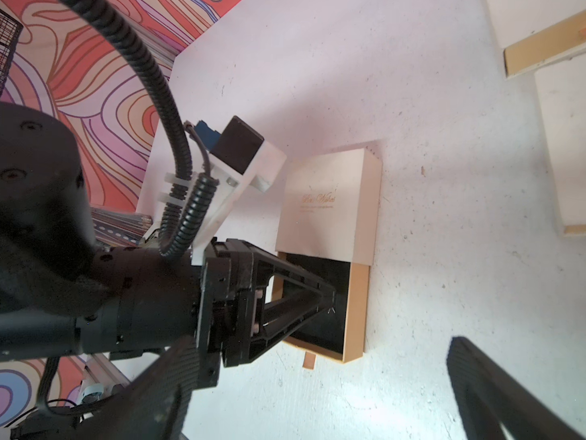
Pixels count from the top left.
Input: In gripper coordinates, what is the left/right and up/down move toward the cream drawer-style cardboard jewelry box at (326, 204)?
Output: right 0.2 centimetres, down 3.1 centimetres
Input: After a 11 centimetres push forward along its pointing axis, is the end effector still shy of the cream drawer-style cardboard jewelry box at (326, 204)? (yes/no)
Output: yes
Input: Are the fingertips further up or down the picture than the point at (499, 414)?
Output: up
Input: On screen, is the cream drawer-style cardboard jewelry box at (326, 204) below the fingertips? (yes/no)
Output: no
